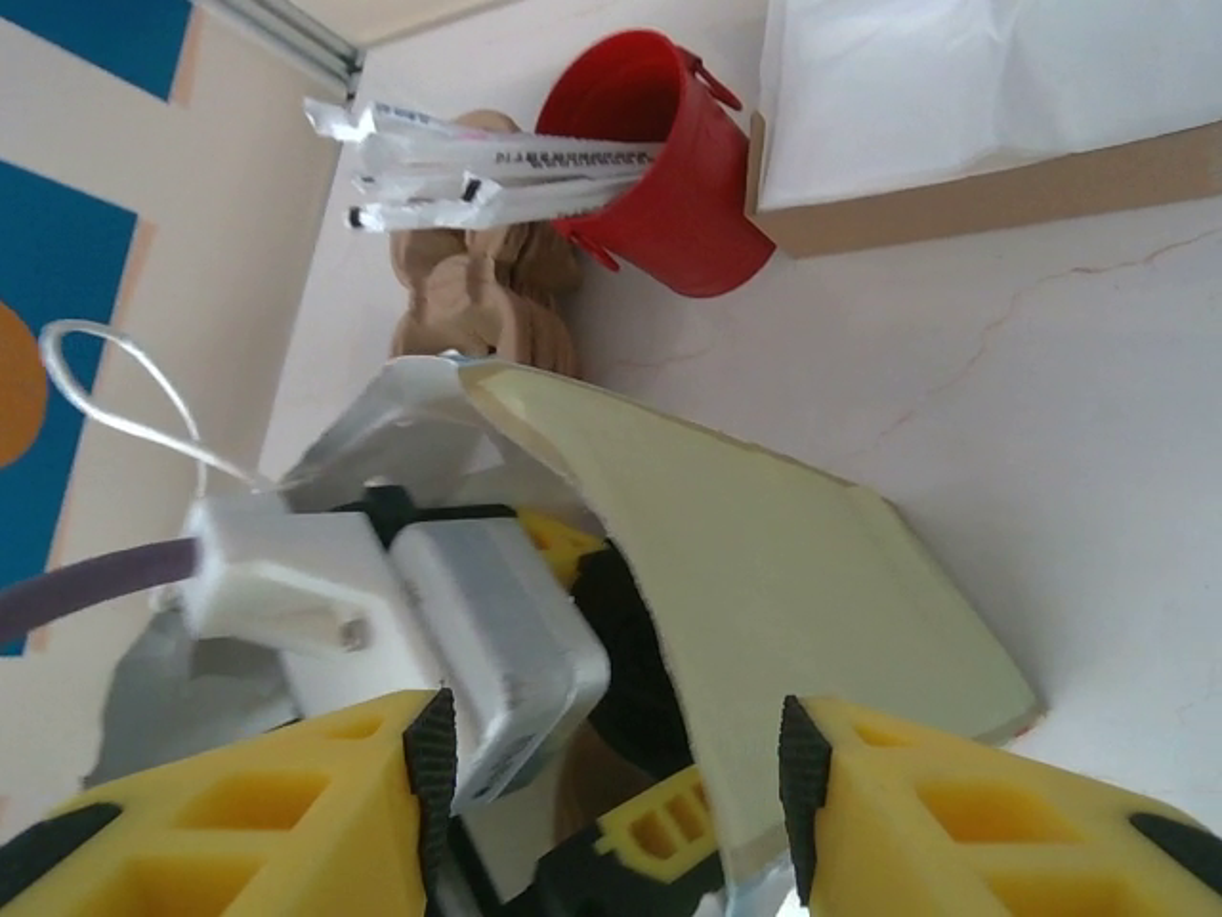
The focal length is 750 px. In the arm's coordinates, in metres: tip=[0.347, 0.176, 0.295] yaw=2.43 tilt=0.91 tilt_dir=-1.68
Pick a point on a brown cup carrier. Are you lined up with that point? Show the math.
Brown cup carrier: pixel (485, 287)
Spot straight below the gripper: (993, 672)
Offset right in the picture ≈ -0.234 m
Offset up in the picture ≈ 0.207 m
Picture right, in the arm's axes = (cos(yaw), sin(yaw)) = (cos(2.43), sin(2.43)) = (-0.757, 0.653)
Picture up, in the arm's axes = (-sin(yaw), cos(yaw)) = (-0.653, -0.757)
Move = offset right × picture right + offset up × picture up = -0.234 × (-0.757, 0.653) + 0.207 × (-0.653, -0.757) = (0.042, -0.310) m
New position = tip + move = (0.347, 0.176) + (0.042, -0.310) = (0.389, -0.134) m
Distance to move = √(0.042² + (-0.310)²) = 0.313 m
Lined up (within 0.02 m)? 0.313 ≥ 0.02, so no
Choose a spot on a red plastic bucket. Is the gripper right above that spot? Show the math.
Red plastic bucket: pixel (634, 86)
Spot straight below the gripper: (993, 672)
Offset right in the picture ≈ -0.129 m
Offset up in the picture ≈ 0.290 m
Picture right, in the arm's axes = (cos(yaw), sin(yaw)) = (cos(2.43), sin(2.43)) = (-0.757, 0.653)
Picture up, in the arm's axes = (-sin(yaw), cos(yaw)) = (-0.653, -0.757)
Move = offset right × picture right + offset up × picture up = -0.129 × (-0.757, 0.653) + 0.290 × (-0.653, -0.757) = (-0.092, -0.304) m
New position = tip + move = (0.347, 0.176) + (-0.092, -0.304) = (0.255, -0.128) m
Distance to move = √((-0.092)² + (-0.304)²) = 0.318 m
Lined up (within 0.02 m)? 0.318 ≥ 0.02, so no
